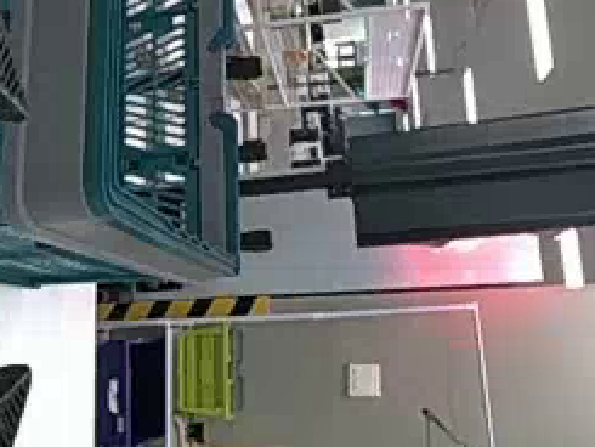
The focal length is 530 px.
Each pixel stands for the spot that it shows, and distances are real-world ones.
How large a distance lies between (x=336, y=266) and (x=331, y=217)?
210mm

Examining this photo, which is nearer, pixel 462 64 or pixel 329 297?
pixel 329 297

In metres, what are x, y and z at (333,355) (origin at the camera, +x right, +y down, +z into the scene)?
(0.143, 0.543, 2.175)

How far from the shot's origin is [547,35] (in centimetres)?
419.1

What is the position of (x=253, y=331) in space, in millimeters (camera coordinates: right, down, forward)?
(-192, 463, 2240)

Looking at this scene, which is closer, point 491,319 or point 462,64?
point 491,319

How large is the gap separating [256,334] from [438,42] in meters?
6.17

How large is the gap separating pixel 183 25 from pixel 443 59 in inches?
274.87

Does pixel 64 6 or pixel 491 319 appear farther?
pixel 491 319

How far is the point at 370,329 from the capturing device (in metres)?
2.18

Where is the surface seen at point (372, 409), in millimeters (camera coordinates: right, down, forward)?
(292, 737, 2112)

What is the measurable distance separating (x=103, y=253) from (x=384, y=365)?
1.95 meters

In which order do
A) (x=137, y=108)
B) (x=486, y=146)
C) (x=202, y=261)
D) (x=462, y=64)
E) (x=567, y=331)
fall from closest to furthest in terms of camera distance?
(x=202, y=261)
(x=137, y=108)
(x=486, y=146)
(x=567, y=331)
(x=462, y=64)

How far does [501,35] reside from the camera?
526.6 centimetres

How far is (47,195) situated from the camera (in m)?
0.25

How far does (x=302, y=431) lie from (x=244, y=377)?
1.048ft

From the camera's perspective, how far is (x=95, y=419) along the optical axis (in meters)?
1.67

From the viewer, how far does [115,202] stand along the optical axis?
259 millimetres

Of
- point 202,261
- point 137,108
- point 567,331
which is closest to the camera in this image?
point 202,261

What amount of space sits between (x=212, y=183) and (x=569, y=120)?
1345mm

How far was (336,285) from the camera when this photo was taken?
7.339ft

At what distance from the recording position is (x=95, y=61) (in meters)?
0.26

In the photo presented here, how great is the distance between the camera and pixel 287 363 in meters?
2.19
